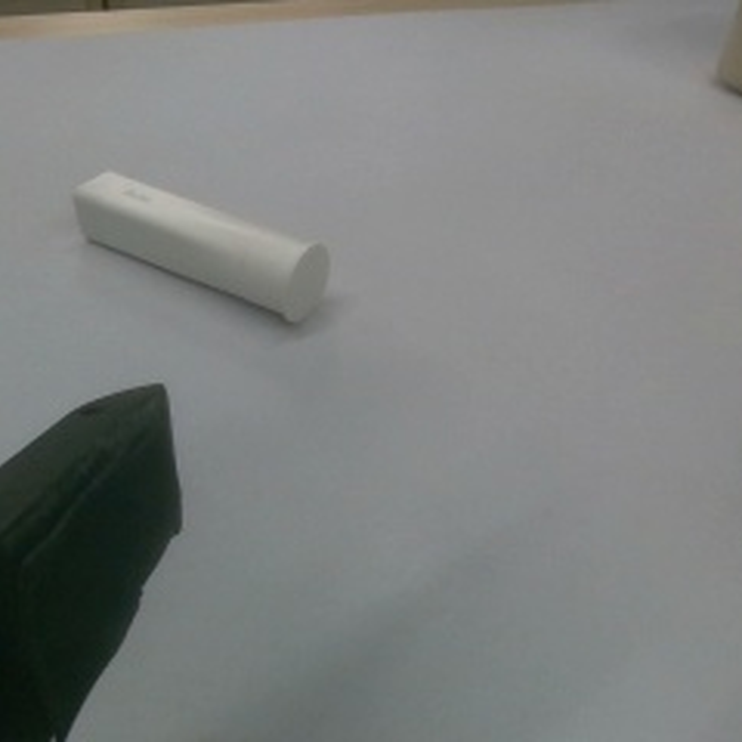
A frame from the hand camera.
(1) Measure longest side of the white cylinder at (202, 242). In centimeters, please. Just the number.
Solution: 9.1
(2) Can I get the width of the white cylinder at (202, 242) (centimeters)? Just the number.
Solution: 2.3
